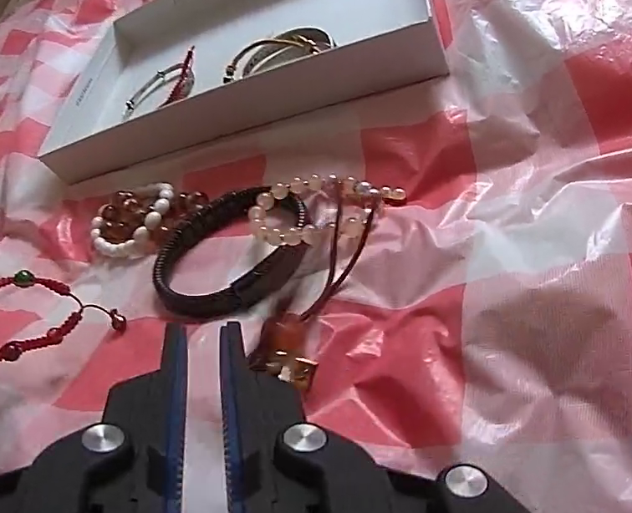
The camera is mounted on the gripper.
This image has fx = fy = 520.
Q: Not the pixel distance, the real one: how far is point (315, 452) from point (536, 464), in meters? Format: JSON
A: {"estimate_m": 0.08}
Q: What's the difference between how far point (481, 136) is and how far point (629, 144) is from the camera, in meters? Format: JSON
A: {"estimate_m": 0.05}
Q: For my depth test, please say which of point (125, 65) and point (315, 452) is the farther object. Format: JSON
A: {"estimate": "point (125, 65)"}
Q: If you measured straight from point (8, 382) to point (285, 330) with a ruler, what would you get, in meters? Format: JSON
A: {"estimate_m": 0.13}
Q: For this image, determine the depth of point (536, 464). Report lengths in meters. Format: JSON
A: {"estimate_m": 0.12}
